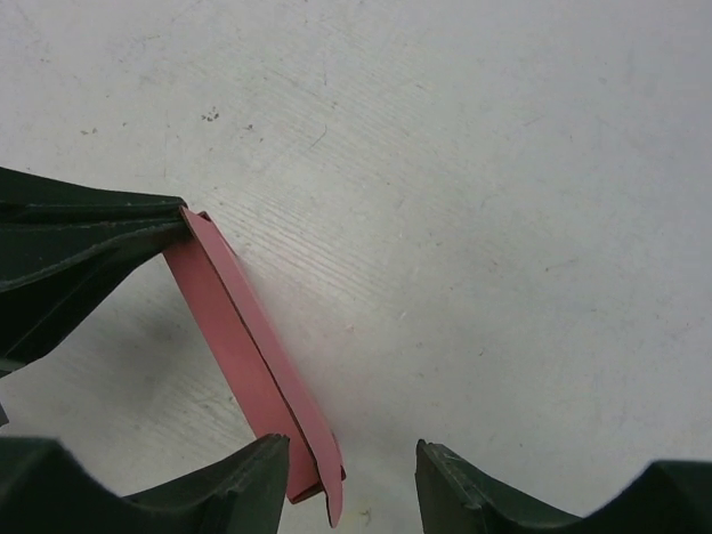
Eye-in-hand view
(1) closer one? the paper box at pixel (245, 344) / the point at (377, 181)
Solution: The paper box at pixel (245, 344) is in front.
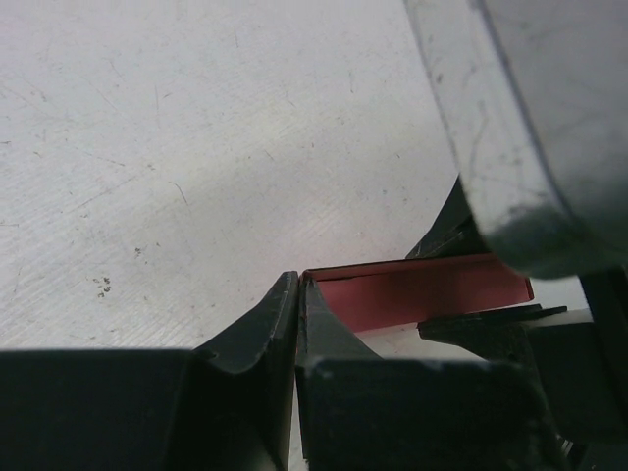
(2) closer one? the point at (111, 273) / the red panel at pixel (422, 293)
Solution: The red panel at pixel (422, 293) is in front.
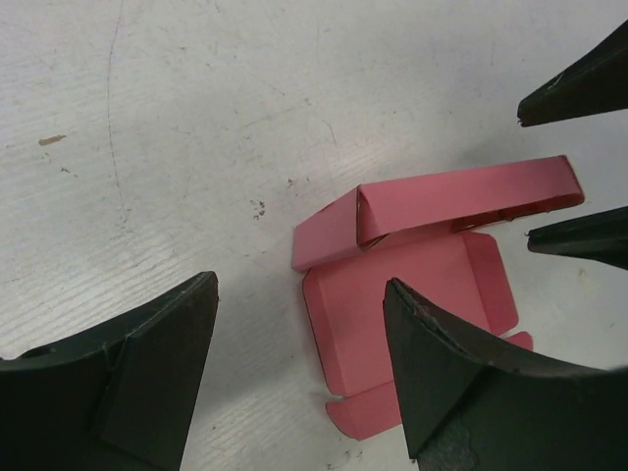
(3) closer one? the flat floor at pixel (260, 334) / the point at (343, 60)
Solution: The flat floor at pixel (260, 334) is in front.
